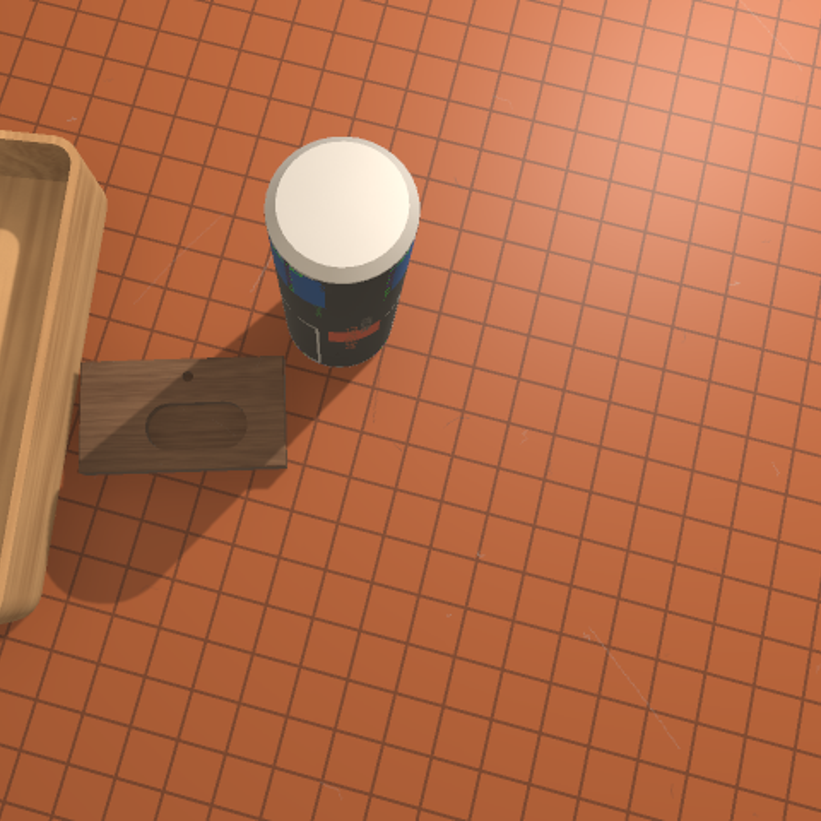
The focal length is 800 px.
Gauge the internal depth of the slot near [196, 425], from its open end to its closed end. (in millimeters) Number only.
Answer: 7
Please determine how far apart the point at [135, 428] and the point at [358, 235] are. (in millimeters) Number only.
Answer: 165
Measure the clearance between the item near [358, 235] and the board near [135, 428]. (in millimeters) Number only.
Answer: 9
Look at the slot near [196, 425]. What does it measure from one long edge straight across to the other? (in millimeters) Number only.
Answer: 23
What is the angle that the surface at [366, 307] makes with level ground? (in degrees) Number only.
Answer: 90
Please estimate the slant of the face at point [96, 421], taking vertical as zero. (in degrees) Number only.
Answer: 90
